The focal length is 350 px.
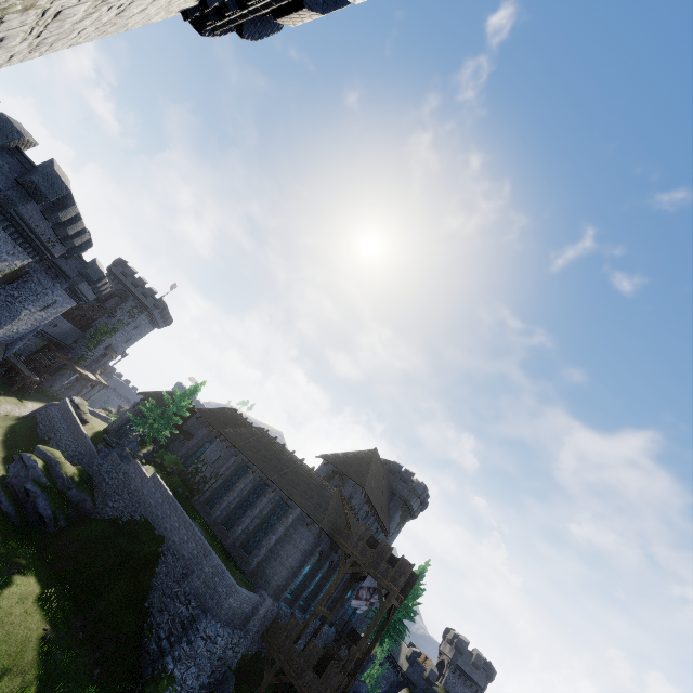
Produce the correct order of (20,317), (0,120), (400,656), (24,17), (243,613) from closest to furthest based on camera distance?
(24,17)
(0,120)
(243,613)
(20,317)
(400,656)

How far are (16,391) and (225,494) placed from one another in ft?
121

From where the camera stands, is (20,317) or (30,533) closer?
(30,533)

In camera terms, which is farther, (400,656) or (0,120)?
(400,656)

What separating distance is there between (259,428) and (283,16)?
3451cm

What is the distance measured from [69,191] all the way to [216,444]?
25.2 meters

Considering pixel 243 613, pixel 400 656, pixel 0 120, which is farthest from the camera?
pixel 400 656

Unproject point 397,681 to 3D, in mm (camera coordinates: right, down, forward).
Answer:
(7802, 50838, 52562)

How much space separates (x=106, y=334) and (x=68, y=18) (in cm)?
6545

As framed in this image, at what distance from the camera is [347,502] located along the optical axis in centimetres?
3484

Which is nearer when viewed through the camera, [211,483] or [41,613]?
[41,613]

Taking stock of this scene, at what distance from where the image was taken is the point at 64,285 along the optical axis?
3547 cm

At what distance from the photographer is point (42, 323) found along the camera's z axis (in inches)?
1618

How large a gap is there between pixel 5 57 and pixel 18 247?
76.3 ft

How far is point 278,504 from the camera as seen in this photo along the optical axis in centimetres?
2970

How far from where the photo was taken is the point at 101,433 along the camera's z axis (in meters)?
41.1

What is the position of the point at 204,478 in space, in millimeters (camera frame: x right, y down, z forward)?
(-13792, 12743, 33562)

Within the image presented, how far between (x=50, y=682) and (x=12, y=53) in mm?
24034

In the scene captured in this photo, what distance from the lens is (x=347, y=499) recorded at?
37.7 meters

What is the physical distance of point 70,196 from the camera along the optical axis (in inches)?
842

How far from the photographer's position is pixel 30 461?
27312 mm

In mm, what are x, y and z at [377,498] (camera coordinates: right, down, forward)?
(3830, 18880, 43000)

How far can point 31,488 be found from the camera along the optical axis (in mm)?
25984
